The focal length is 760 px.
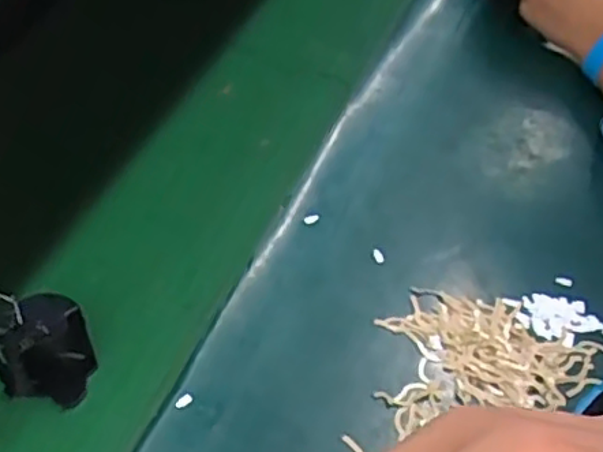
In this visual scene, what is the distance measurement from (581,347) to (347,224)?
0.604 ft

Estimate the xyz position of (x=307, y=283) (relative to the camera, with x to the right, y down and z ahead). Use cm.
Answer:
(0.4, 4.0, 52.6)

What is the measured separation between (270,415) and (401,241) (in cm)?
16.7

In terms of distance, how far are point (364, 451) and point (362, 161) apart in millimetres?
242

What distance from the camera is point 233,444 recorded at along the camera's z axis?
0.44 metres

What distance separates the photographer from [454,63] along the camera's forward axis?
680 mm

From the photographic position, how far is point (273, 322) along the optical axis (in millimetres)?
504

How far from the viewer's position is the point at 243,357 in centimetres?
48.5

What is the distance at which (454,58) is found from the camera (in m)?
0.69

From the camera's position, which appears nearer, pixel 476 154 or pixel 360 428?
pixel 360 428

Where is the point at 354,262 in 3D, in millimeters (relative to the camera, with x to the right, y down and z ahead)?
(38, 27, 541)

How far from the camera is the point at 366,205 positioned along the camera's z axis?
0.57 m

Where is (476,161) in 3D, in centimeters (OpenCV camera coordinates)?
(14.0, -5.0, 60.9)

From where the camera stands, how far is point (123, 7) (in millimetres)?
710

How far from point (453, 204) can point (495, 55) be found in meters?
0.19

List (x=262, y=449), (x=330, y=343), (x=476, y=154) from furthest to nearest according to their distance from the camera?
(x=476, y=154)
(x=330, y=343)
(x=262, y=449)

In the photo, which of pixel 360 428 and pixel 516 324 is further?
pixel 516 324

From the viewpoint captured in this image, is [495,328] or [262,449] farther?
[495,328]

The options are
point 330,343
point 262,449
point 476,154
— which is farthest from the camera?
point 476,154

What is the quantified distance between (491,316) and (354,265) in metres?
0.10

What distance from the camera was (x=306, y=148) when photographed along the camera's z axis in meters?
0.71

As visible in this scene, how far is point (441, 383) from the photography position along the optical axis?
1.566ft

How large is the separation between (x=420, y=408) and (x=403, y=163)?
21.5 centimetres
